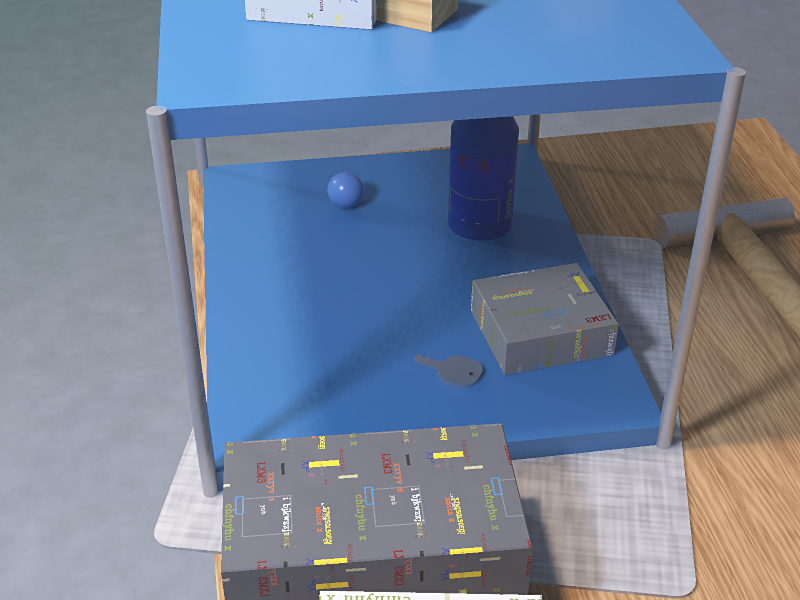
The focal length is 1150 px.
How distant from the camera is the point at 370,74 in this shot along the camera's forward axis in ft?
1.89

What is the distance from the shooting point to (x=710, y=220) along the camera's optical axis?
629 millimetres

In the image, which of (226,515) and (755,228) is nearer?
(226,515)

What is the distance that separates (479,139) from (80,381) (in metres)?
1.39

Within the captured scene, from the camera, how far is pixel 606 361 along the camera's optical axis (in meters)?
0.78

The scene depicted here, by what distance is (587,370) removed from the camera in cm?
77.3

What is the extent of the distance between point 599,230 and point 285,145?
1.86 metres

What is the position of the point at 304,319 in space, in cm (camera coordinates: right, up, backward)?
(-6.8, -1.4, -81.6)

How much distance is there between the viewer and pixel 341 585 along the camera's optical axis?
59.4 centimetres

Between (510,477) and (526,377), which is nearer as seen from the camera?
(510,477)

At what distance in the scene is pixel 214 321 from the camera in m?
0.81

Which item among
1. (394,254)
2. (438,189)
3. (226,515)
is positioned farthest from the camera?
(438,189)

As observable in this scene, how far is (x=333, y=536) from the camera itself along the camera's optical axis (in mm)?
596

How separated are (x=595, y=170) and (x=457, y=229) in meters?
0.18

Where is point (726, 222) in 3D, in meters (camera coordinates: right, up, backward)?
(0.258, 0.061, -0.907)

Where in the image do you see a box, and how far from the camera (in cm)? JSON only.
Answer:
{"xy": [543, 318], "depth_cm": 77.1}

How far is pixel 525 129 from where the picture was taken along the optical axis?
9.126ft

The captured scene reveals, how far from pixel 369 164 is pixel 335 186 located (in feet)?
0.27

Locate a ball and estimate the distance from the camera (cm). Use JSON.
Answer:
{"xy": [345, 189], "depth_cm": 91.1}
